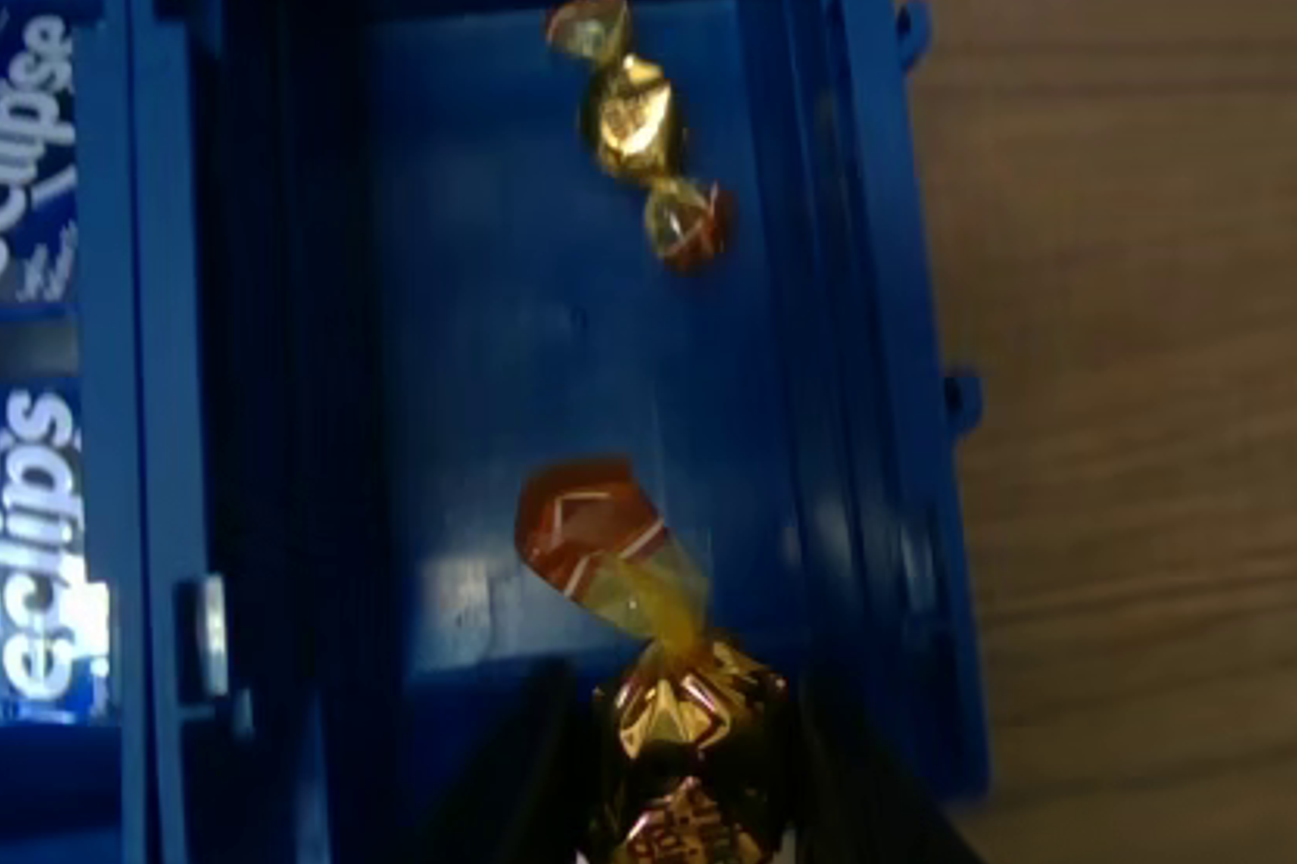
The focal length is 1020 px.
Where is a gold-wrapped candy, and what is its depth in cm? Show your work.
Location: (634, 116)
Edge pixels: (568, 3), (710, 256)
Size in pixels = sqrt((710 - 568)**2 + (256 - 3)**2) = 290 px
Actual size ~ 6.0 cm
Distance from the camera = focal length * actual size / size in pixels = 1020 * 6.0 / 290 = 21.1 cm
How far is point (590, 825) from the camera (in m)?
0.065
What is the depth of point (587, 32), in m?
0.211
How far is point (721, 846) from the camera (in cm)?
8.6
